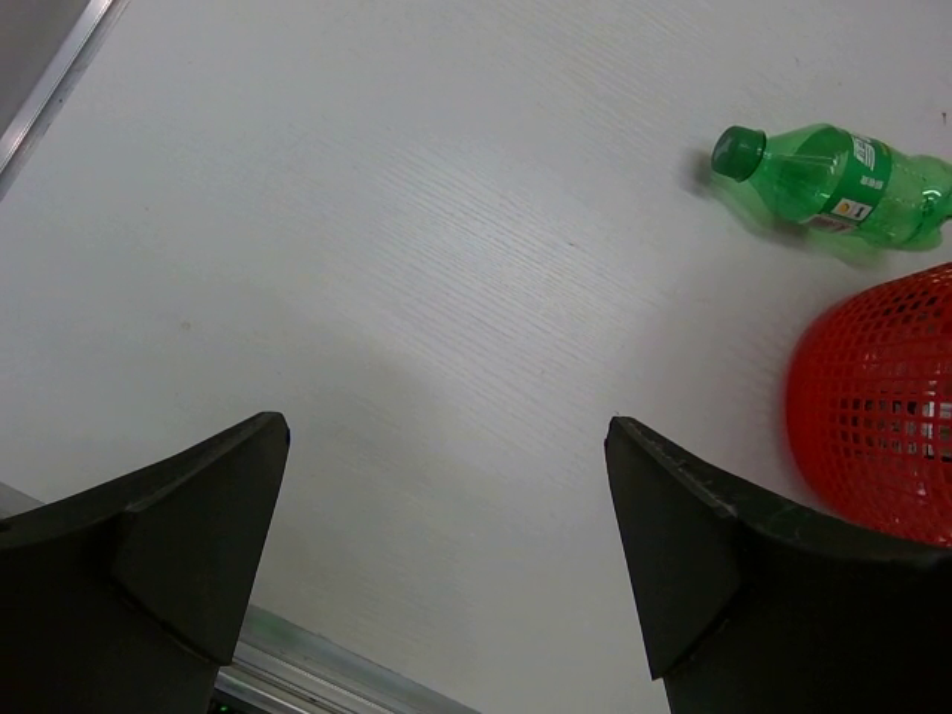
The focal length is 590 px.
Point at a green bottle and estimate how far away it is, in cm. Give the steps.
Position in the image: (833, 180)
Endpoints: (819, 227), (848, 131)
Size in pixels = √((848 − 819)² + (227 − 131)²) = 100 px
Physical size ≈ 5.8 cm
Depth = focal length × physical size / size in pixels = 590 × 5.8 / 100 = 34.2 cm
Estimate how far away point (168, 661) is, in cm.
9.3
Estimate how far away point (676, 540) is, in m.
0.100
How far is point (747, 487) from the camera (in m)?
0.095
